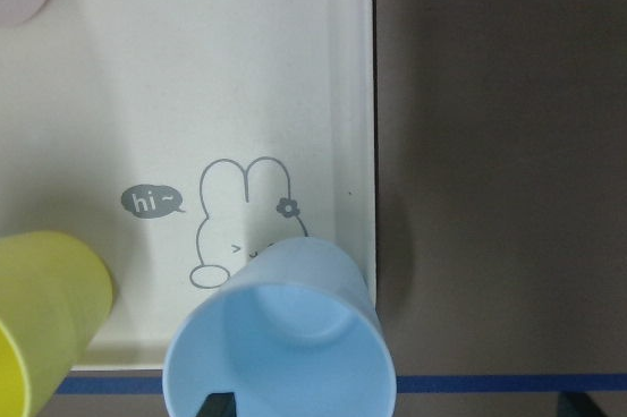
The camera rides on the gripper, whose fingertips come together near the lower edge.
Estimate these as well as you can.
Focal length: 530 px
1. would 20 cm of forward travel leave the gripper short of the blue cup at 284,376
No.
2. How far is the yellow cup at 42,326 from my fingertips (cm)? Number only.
13.0
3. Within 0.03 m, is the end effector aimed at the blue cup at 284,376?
No.
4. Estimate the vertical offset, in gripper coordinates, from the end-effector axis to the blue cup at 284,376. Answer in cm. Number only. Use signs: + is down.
2.3
